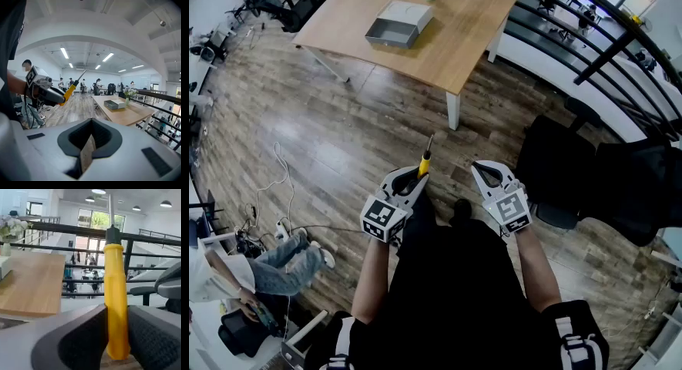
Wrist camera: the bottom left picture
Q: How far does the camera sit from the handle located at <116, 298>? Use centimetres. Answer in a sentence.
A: The handle located at <116, 298> lies at roughly 11.6 cm from the camera.
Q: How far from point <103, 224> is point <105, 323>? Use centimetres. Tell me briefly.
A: Straight-line distance, point <105, 323> to point <103, 224>: 605.8 cm.
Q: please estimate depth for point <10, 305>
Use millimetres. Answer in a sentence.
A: In this image, the depth of point <10, 305> is roughly 503 mm.
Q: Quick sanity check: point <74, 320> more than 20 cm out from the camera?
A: no
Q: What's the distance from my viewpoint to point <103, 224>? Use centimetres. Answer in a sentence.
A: From the lens, point <103, 224> is about 558.0 cm away.
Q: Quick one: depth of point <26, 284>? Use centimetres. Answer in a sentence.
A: Point <26, 284> appears at a camera distance of 66.9 cm.
